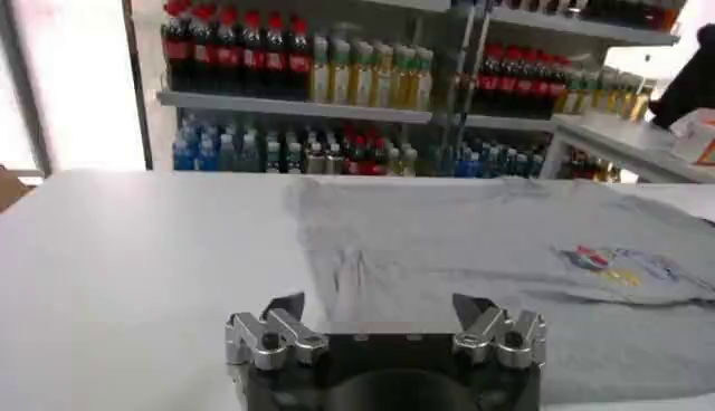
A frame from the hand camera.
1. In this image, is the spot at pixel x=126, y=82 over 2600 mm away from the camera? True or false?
false
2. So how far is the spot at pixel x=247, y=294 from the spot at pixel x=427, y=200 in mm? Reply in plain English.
Estimated: 275 mm.
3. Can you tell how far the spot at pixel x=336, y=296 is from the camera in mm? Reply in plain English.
It's about 298 mm away.
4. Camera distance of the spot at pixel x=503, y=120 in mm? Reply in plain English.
That's 1354 mm.
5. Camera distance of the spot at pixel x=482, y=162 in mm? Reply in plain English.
The spot at pixel x=482, y=162 sits about 1452 mm away.
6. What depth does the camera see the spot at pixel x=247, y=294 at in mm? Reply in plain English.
288 mm or so.
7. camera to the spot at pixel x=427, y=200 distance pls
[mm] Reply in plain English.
The depth is 483 mm.
